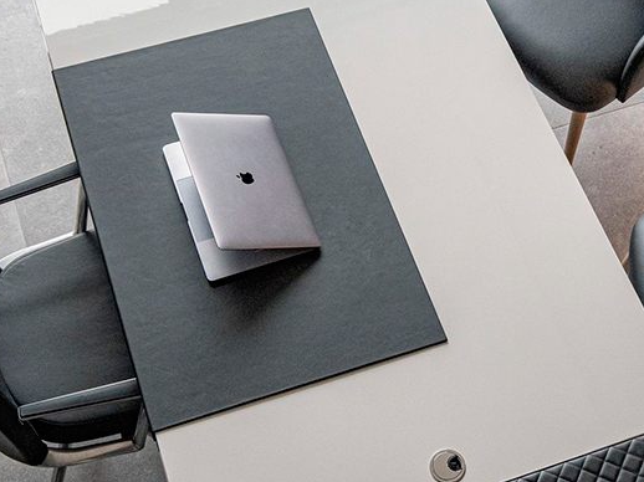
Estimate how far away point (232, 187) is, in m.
1.868
